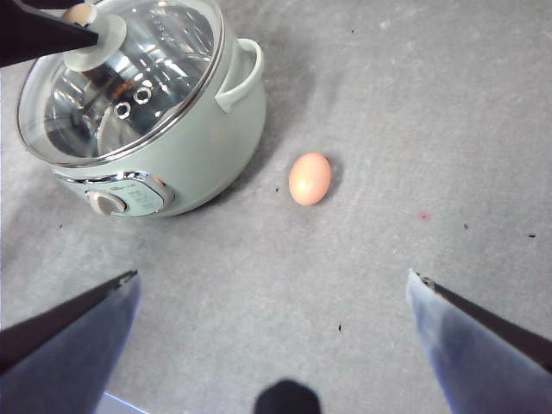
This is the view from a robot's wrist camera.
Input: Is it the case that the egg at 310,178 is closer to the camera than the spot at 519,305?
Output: No
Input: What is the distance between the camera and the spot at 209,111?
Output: 35.7 centimetres
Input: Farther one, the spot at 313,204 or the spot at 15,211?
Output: The spot at 15,211
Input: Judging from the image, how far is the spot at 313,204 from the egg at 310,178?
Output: 3.7 centimetres
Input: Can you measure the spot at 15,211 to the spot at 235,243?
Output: 34.9 centimetres
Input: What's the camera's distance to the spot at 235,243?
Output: 42.2 centimetres
